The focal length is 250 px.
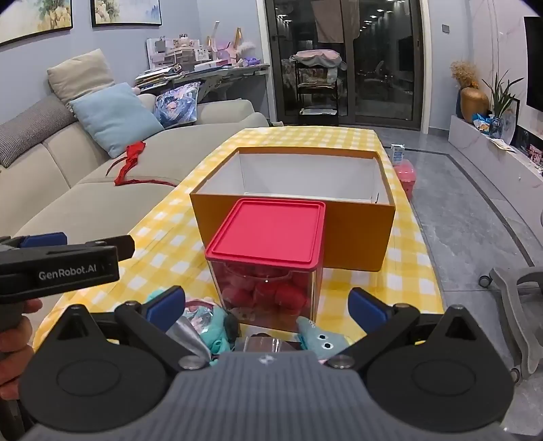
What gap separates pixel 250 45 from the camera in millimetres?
2155

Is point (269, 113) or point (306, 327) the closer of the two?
point (306, 327)

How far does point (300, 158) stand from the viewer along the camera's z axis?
500 mm

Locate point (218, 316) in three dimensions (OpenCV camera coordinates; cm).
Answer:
(-5.7, 10.1, 27.9)

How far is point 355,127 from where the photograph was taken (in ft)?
7.967

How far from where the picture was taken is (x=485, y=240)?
2.931 ft

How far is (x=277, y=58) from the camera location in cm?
226.7

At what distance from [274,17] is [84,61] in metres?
1.979

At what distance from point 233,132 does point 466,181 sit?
157.4 centimetres

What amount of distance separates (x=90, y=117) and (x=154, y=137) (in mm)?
372

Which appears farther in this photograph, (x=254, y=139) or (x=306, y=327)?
(x=254, y=139)

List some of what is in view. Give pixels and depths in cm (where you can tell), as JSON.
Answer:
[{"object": "yellow checked counter", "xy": [367, 285]}, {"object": "red lid", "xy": [268, 234], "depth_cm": 27.5}, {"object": "teal plush", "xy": [219, 339], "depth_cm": 25.7}, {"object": "open orange box", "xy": [360, 230], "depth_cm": 32.2}]

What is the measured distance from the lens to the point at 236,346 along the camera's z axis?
256mm

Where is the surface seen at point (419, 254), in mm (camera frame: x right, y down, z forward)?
(258, 43, 373)

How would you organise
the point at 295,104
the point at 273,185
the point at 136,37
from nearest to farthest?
the point at 273,185 → the point at 136,37 → the point at 295,104

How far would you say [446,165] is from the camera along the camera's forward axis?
1.585 metres

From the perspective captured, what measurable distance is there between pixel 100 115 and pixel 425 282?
139.9 centimetres

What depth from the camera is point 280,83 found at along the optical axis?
2.452m
